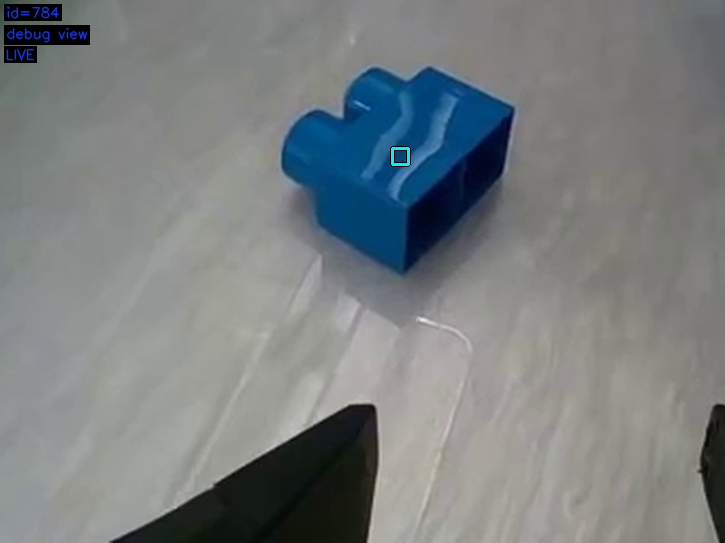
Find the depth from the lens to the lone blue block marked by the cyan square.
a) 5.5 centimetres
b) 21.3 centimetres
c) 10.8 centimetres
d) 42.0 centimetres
b
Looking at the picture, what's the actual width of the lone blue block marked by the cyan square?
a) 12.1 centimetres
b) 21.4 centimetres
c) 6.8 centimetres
c
